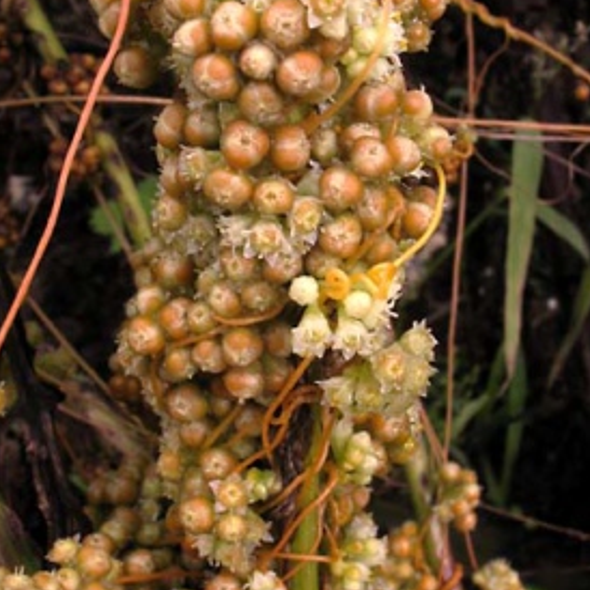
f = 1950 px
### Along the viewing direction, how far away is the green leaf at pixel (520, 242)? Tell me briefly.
The green leaf at pixel (520, 242) has a depth from the camera of 20.2 centimetres.

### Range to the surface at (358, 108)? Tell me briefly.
Along the camera's viewing axis, the surface at (358, 108) is 13.3 centimetres out.

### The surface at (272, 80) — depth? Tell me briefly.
The estimated depth of the surface at (272, 80) from the camera is 12.7 centimetres.

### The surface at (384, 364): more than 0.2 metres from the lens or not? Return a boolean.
false

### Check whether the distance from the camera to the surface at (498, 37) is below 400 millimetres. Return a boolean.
true

